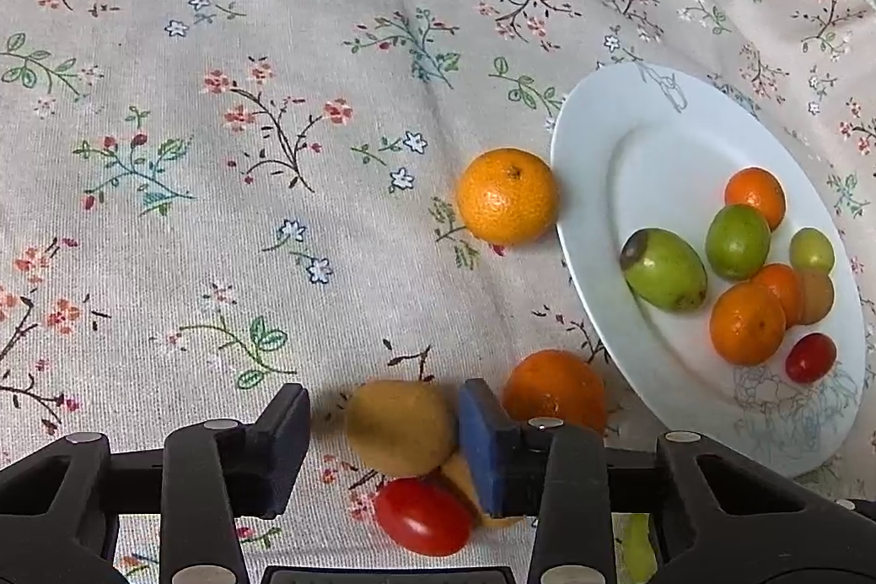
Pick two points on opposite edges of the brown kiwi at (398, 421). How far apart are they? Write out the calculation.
Real size ≈ 2.7 cm
Endpoints: (398, 380), (398, 478)
Size in pixels = 478 - 380 = 98 px
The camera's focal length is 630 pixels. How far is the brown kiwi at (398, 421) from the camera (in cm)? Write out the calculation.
Distance = focal length * real size / size in pixels = 630 * 2.7 / 98 = 17.4 cm
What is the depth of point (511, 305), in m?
0.21
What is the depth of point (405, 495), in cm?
15.6
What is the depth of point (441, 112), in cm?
24.3
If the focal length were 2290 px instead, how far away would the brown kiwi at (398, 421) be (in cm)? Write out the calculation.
Distance = focal length * real size / size in pixels = 2290 * 2.7 / 98 = 63.1 cm
